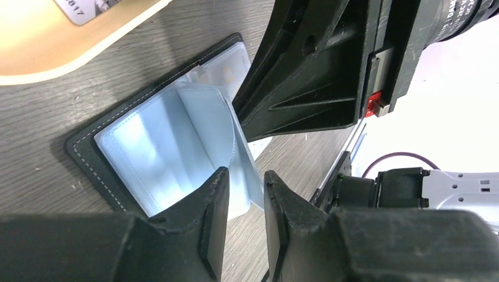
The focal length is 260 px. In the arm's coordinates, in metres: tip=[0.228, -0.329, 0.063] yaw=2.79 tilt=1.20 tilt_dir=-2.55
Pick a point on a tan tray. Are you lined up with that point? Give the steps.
Tan tray: at (49, 46)
Where the gripper would land if it went straight down: (245, 172)
Offset right in the image ≈ -0.084 m
Offset up in the image ≈ 0.057 m
Image right, in the arm's axes = (cos(yaw), sin(yaw)) = (cos(2.79), sin(2.79)) = (-0.939, 0.344)
Image up, in the arm's axes = (-sin(yaw), cos(yaw)) = (-0.344, -0.939)
Move = offset right × image right + offset up × image up = -0.084 × (-0.939, 0.344) + 0.057 × (-0.344, -0.939) = (0.059, -0.082) m
New position = tip + move = (0.228, -0.329) + (0.059, -0.082) = (0.287, -0.411) m
Length of the move = √(0.059² + (-0.082)²) = 0.101 m
Lined up (within 0.02 m)? 0.101 ≥ 0.02, so no
